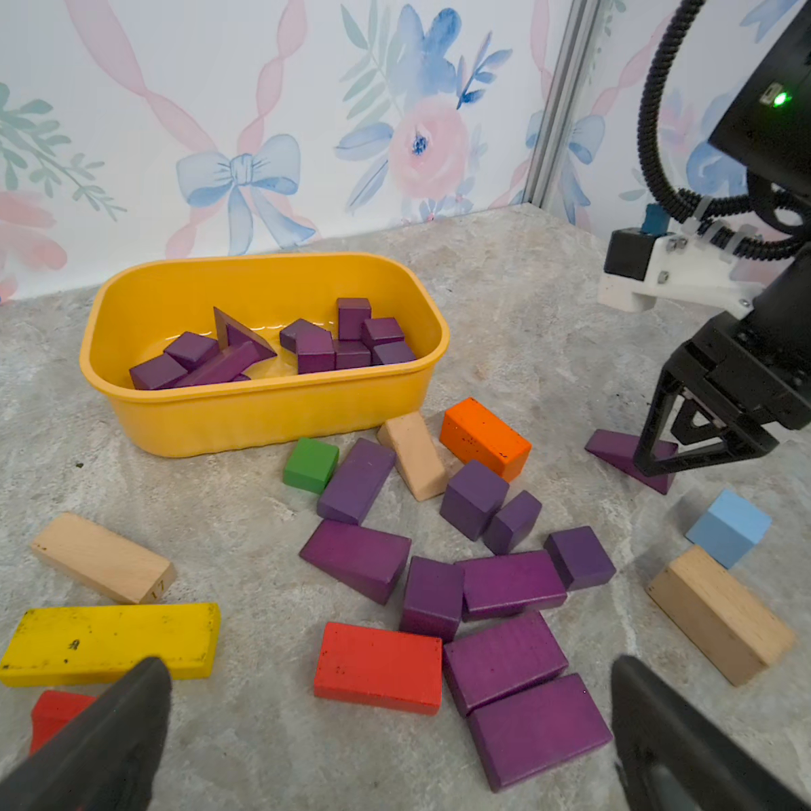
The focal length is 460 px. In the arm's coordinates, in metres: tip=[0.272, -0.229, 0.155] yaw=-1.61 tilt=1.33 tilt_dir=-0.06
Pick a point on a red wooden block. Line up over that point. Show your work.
Red wooden block: pixel (57, 708)
Going straight down, the gripper lands: below the image
Gap right in the image ≈ -0.126 m
Gap up in the image ≈ 0.027 m
Image right, in the arm's axes = (cos(yaw), sin(yaw)) = (cos(-1.61), sin(-1.61)) = (-0.039, -0.999)
Image up, in the arm's axes = (-sin(yaw), cos(yaw)) = (0.999, -0.039)
Move = gap right × image right + gap up × image up = -0.126 × (-0.039, -0.999) + 0.027 × (0.999, -0.039) = (0.032, 0.125) m
New position = tip + move = (0.272, -0.229) + (0.032, 0.125) = (0.304, -0.104) m
Distance to move = √(0.032² + 0.125²) = 0.129 m
Lined up before the move (within 0.02 m)? 0.129 ≥ 0.02, so no
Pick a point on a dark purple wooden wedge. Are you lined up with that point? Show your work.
Dark purple wooden wedge: pixel (615, 453)
Going straight down, the gripper lands: below the image
Gap right in the image ≈ 0.181 m
Gap up in the image ≈ 0.202 m
Image right, in the arm's axes = (cos(yaw), sin(yaw)) = (cos(-1.61), sin(-1.61)) = (-0.039, -0.999)
Image up, in the arm's axes = (-sin(yaw), cos(yaw)) = (0.999, -0.039)
Move = gap right × image right + gap up × image up = 0.181 × (-0.039, -0.999) + 0.202 × (0.999, -0.039) = (0.195, -0.189) m
New position = tip + move = (0.272, -0.229) + (0.195, -0.189) = (0.467, -0.418) m
Distance to move = √(0.195² + (-0.189)²) = 0.272 m
Lined up (within 0.02 m)? 0.272 ≥ 0.02, so no
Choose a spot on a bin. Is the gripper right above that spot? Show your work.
Bin: pixel (264, 417)
Going straight down, the gripper lands: below the image
Gap right in the image ≈ -0.075 m
Gap up in the image ≈ 0.185 m
Image right, in the arm's axes = (cos(yaw), sin(yaw)) = (cos(-1.61), sin(-1.61)) = (-0.039, -0.999)
Image up, in the arm's axes = (-sin(yaw), cos(yaw)) = (0.999, -0.039)
Move = gap right × image right + gap up × image up = -0.075 × (-0.039, -0.999) + 0.185 × (0.999, -0.039) = (0.188, 0.068) m
New position = tip + move = (0.272, -0.229) + (0.188, 0.068) = (0.460, -0.161) m
Distance to move = √(0.188² + 0.068²) = 0.200 m
Lined up (within 0.02 m)? 0.200 ≥ 0.02, so no
